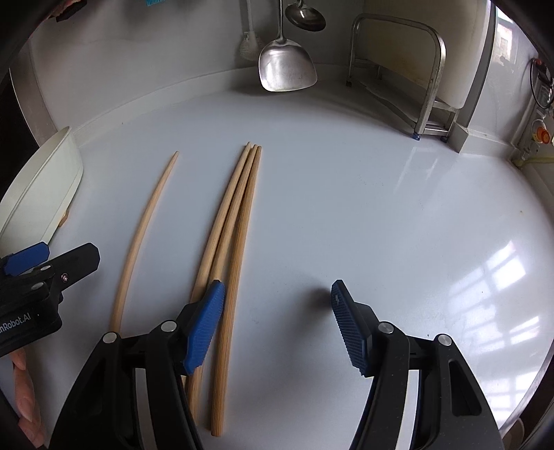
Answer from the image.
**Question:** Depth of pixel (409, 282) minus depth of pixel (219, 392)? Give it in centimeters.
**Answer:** Roughly 3.4cm.

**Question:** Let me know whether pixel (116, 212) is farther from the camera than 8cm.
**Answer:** yes

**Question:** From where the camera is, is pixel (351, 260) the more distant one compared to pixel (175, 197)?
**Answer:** no

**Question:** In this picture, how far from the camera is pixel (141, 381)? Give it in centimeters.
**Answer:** 9.0cm or so.

